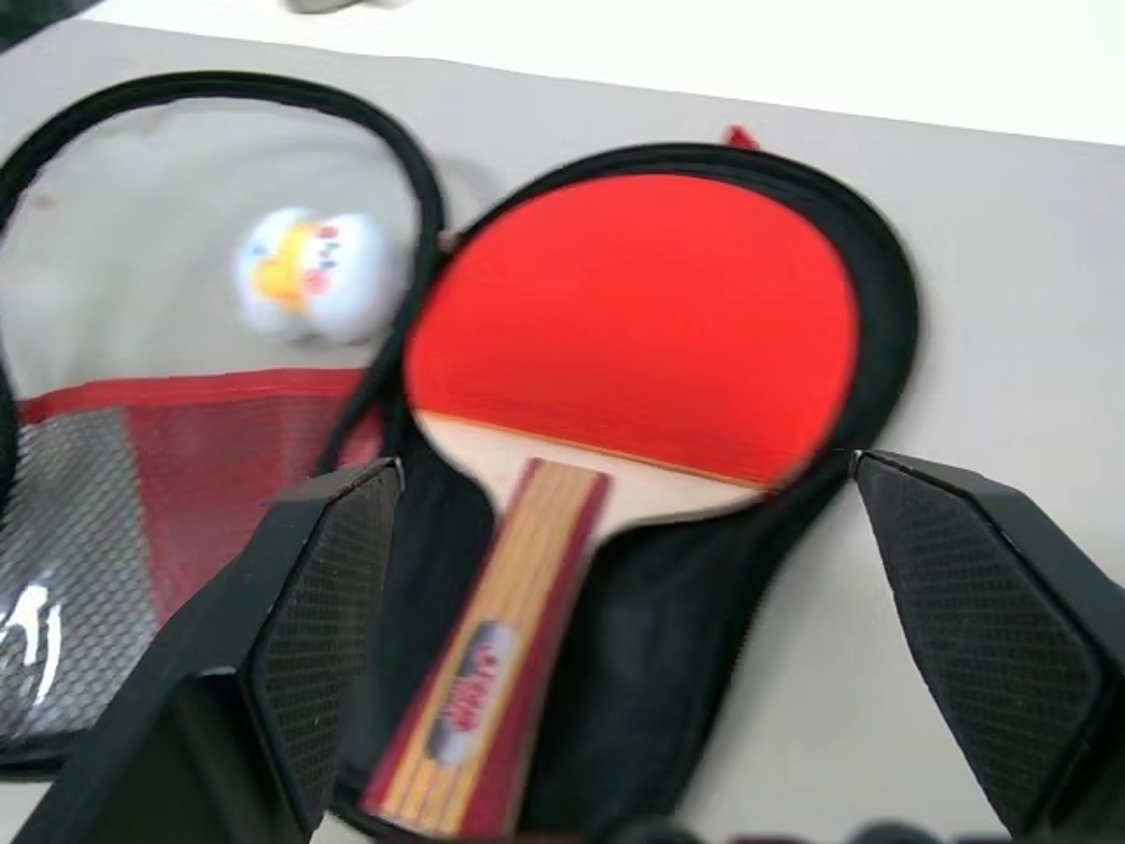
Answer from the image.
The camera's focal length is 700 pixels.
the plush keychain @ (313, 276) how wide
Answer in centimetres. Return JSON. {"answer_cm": 6.2}
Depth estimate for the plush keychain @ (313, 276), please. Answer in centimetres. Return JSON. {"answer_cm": 26.2}
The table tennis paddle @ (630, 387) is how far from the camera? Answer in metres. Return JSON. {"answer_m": 0.234}
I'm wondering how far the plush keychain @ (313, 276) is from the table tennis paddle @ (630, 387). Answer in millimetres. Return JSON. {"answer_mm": 127}
